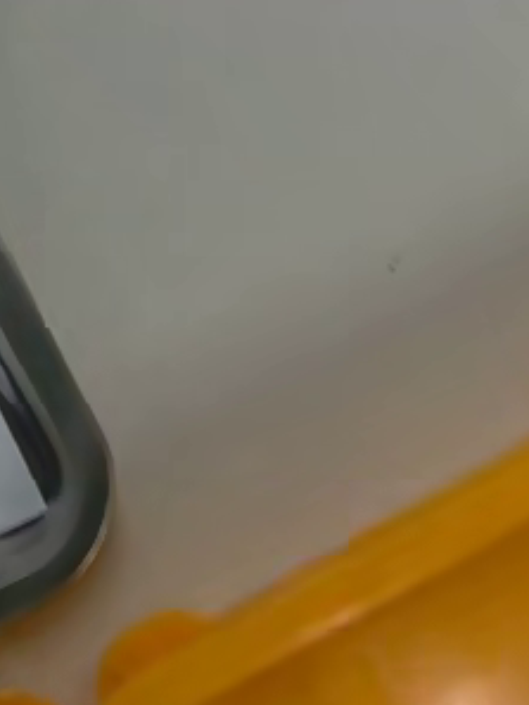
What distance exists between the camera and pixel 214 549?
0.31 m

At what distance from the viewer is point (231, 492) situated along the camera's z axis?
0.31 metres

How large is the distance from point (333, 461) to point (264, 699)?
0.08 meters

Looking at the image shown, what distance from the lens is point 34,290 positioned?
29.6cm

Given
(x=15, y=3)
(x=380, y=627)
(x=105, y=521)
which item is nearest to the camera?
(x=105, y=521)

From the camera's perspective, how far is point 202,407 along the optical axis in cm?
30.8

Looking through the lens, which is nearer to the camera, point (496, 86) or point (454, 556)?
point (454, 556)

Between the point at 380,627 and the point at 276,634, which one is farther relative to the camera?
the point at 380,627

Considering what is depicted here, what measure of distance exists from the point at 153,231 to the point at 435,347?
0.10 m

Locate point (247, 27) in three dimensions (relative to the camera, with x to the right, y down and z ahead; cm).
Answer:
(-0.6, -10.2, 31.4)

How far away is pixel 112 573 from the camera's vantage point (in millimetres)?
300

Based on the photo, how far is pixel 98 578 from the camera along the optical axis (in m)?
0.30

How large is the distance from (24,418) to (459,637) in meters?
0.17

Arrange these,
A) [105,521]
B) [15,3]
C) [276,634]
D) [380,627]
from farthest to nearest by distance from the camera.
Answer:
[380,627]
[15,3]
[105,521]
[276,634]

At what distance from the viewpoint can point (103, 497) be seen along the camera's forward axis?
0.27m

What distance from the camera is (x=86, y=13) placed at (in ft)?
0.99

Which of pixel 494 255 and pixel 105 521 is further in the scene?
pixel 494 255

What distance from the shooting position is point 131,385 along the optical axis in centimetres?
30.3

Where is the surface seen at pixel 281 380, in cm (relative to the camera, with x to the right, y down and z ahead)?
(0.5, 1.0, 31.4)

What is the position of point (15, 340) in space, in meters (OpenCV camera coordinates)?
(-0.071, -0.003, 0.264)

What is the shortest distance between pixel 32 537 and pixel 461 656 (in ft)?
0.51

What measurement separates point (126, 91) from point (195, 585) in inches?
6.31

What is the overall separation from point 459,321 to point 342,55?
0.09 meters
